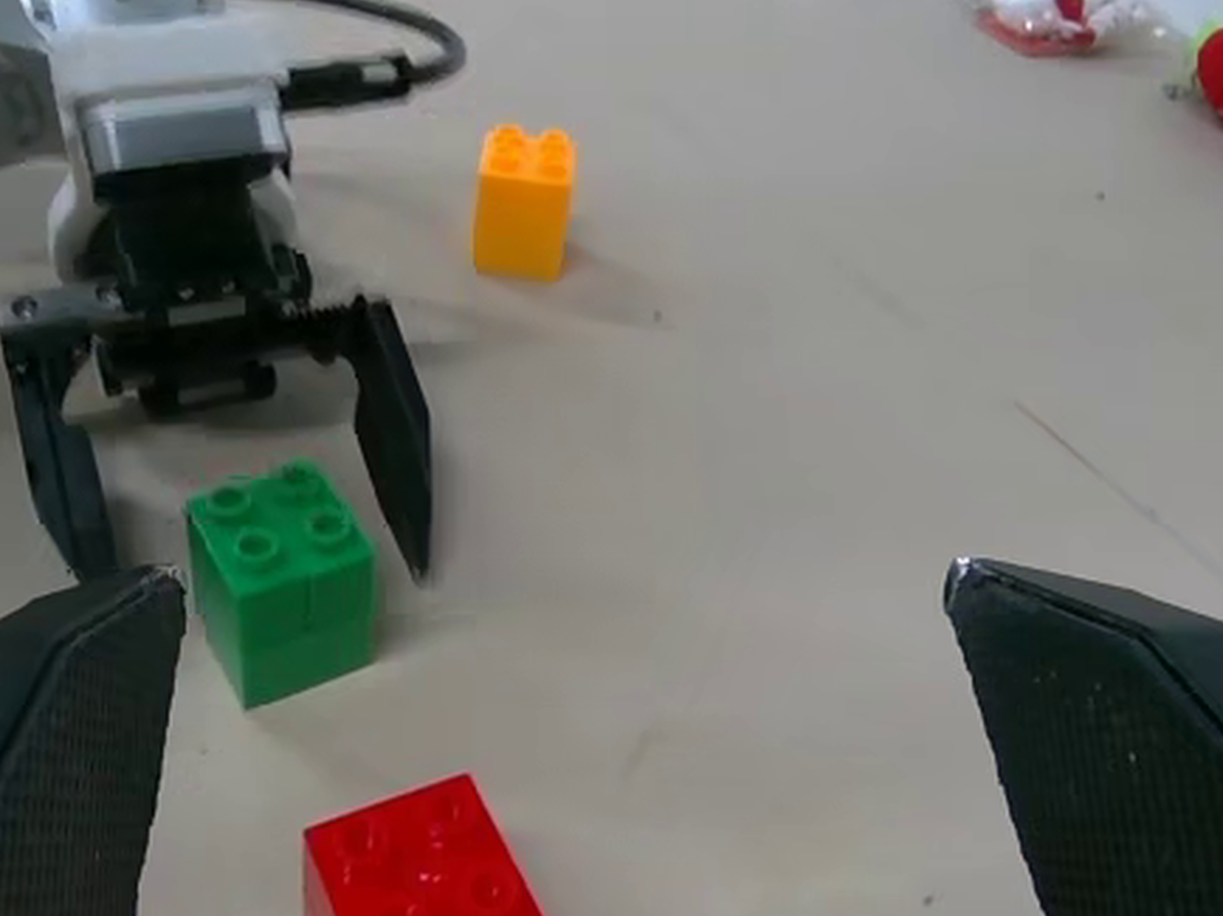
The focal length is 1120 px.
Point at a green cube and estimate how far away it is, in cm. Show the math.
Position in the image: (280, 551)
Edges: (249, 481), (322, 679)
Apparent size = sqrt((322 - 249)^2 + (679 - 481)^2) = 211 px
Physical size: about 4.4 cm
Distance = focal length * physical size / apparent size = 1120 * 4.4 / 211 = 23.4 cm
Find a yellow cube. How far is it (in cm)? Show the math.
Position in the image: (528, 170)
Edges: (516, 274), (531, 137)
Apparent size = sqrt((531 - 516)^2 + (274 - 137)^2) = 138 px
Physical size: about 4.4 cm
Distance = focal length * physical size / apparent size = 1120 * 4.4 / 138 = 35.7 cm
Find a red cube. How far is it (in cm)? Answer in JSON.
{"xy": [424, 914], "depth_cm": 16.5}
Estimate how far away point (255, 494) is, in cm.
22.6
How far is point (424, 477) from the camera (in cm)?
26.4
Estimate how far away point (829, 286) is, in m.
0.385
